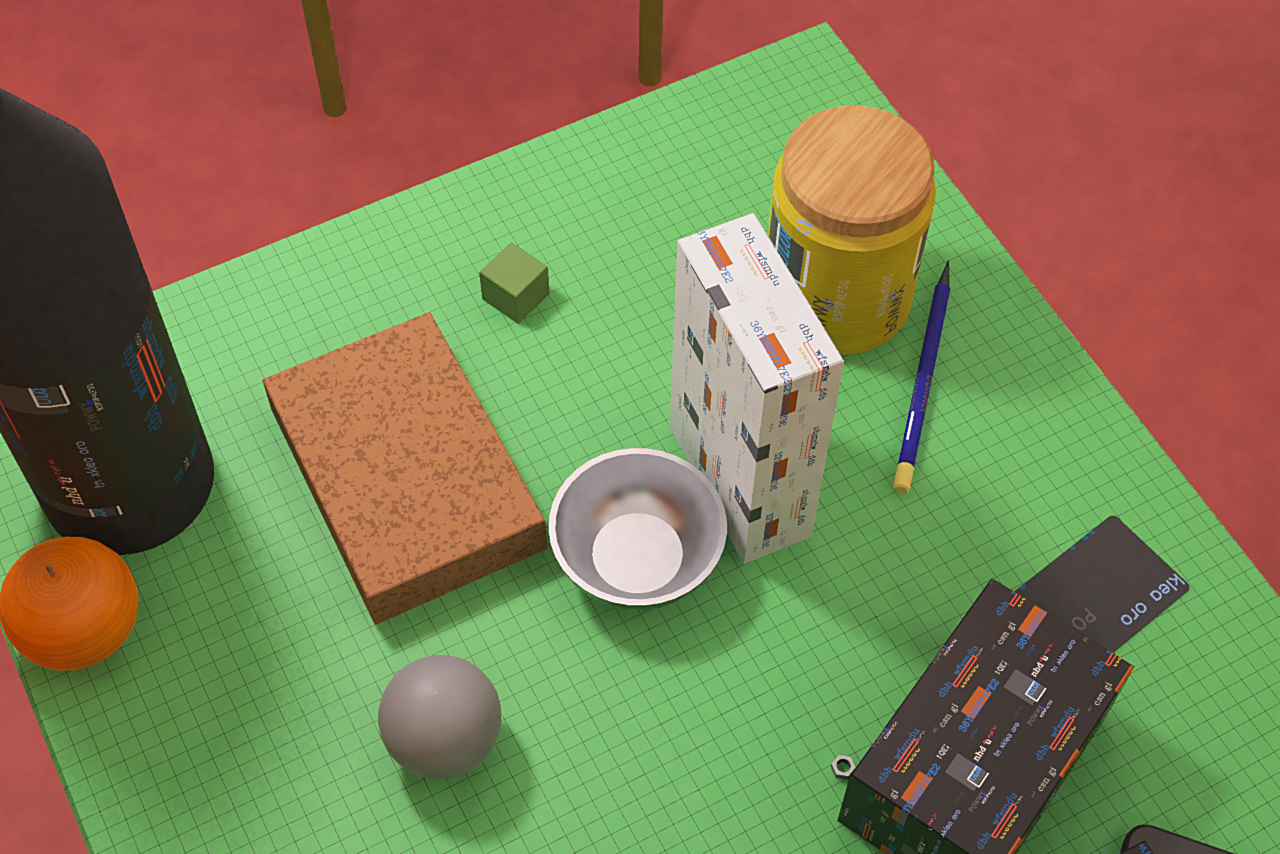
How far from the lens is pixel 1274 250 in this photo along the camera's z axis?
213.5 centimetres

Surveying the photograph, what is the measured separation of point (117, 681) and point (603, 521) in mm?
249

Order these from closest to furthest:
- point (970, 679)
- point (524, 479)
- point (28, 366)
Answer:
point (28, 366)
point (970, 679)
point (524, 479)

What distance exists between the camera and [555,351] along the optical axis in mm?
1002

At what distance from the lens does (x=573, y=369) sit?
996 mm

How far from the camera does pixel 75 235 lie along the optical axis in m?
0.746

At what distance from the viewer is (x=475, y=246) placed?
3.407 feet

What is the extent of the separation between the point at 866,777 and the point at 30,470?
41.2 cm

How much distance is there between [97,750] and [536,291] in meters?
0.326

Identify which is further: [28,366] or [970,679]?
[970,679]

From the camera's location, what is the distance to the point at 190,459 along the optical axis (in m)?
0.916

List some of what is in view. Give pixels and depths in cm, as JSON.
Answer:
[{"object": "ball", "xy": [439, 717], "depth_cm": 83.4}, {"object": "box", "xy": [751, 384], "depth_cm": 81.3}]

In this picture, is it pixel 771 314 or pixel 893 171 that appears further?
pixel 893 171

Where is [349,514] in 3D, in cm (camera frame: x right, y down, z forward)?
(-14.2, 4.3, 91.4)

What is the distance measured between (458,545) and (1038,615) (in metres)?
0.276

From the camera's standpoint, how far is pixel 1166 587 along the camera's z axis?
931 millimetres

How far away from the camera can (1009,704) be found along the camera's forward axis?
2.736ft

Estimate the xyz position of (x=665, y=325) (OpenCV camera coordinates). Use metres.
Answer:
(0.014, -0.055, 1.012)
